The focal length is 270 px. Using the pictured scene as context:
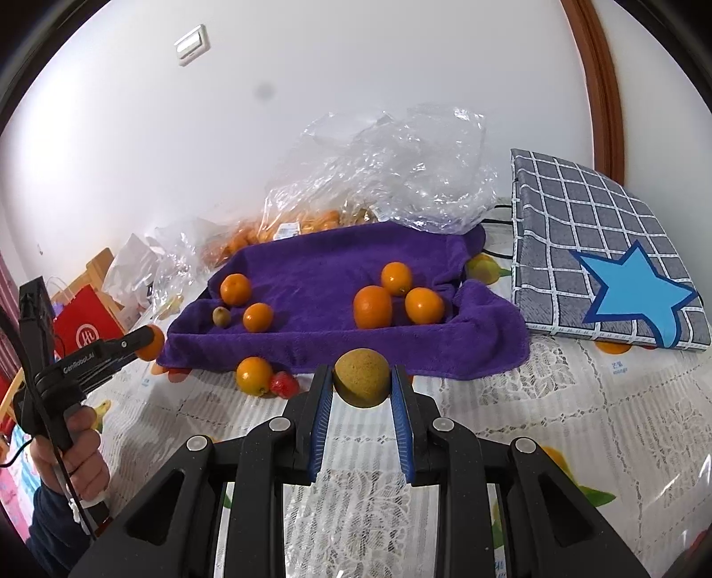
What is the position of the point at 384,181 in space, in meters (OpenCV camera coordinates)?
(0.033, -0.179, 0.377)

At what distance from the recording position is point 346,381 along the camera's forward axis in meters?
0.113

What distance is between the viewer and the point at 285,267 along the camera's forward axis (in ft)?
1.280

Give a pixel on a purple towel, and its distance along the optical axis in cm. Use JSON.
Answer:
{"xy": [329, 276], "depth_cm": 34.0}

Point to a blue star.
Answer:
[604,263]

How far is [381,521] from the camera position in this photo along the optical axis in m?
0.119

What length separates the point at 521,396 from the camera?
0.159 meters

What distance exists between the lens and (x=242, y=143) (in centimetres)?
47.0

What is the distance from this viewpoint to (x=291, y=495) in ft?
0.467

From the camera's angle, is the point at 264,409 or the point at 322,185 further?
the point at 322,185

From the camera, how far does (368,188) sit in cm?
39.2

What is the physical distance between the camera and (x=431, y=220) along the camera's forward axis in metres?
0.315

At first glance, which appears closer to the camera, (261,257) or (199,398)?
(199,398)

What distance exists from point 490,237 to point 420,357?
0.743 ft

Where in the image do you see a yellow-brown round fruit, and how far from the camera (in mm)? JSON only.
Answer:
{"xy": [362, 377], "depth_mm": 112}

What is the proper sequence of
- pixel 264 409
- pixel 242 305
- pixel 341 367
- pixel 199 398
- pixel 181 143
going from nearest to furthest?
1. pixel 341 367
2. pixel 264 409
3. pixel 199 398
4. pixel 242 305
5. pixel 181 143

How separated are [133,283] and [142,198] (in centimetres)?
26.5

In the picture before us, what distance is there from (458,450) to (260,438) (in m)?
0.055

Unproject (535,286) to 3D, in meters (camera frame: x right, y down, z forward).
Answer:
(0.154, -0.014, 0.209)

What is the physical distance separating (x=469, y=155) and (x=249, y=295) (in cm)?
32.8
